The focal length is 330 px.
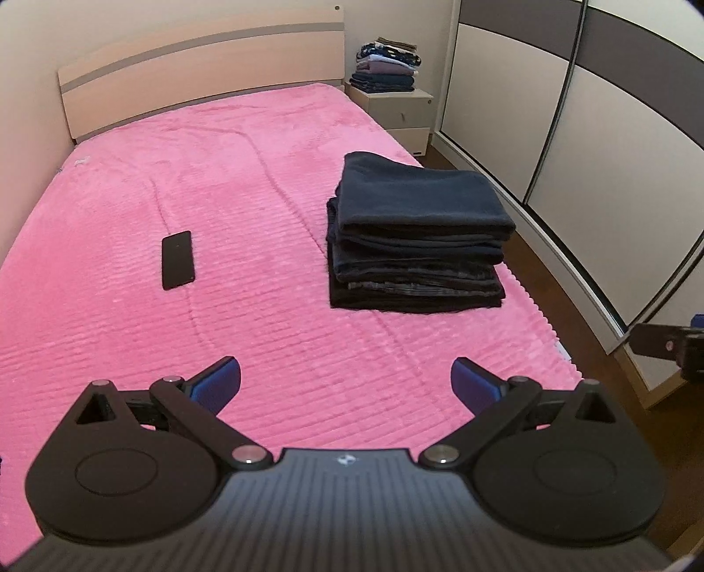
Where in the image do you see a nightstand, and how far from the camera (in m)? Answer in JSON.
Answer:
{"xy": [396, 110], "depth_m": 1.538}

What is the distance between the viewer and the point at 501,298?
648 millimetres

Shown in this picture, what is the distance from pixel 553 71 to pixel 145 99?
6.371 ft

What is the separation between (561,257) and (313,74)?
5.139 ft

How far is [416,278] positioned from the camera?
0.598 m

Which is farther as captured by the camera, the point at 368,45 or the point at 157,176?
the point at 368,45

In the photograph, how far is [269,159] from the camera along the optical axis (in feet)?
3.159

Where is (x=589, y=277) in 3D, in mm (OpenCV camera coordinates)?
(1147, -81, 1299)

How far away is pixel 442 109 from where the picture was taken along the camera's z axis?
1.856 meters

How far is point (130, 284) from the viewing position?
0.633 meters

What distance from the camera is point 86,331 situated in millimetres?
549

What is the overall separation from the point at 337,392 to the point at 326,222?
42.1cm

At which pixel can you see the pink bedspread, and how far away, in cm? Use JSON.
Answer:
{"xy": [198, 176], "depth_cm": 89.9}

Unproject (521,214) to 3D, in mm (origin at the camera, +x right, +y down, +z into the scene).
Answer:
(909, -430, 1580)

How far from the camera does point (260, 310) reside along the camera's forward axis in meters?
0.615

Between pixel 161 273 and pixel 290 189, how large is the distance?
1.349 feet

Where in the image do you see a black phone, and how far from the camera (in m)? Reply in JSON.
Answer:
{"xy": [177, 260], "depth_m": 0.685}

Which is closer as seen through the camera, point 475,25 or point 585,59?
point 585,59

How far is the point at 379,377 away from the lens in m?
0.545

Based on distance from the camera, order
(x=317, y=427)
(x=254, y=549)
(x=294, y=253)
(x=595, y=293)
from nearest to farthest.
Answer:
(x=254, y=549)
(x=317, y=427)
(x=294, y=253)
(x=595, y=293)
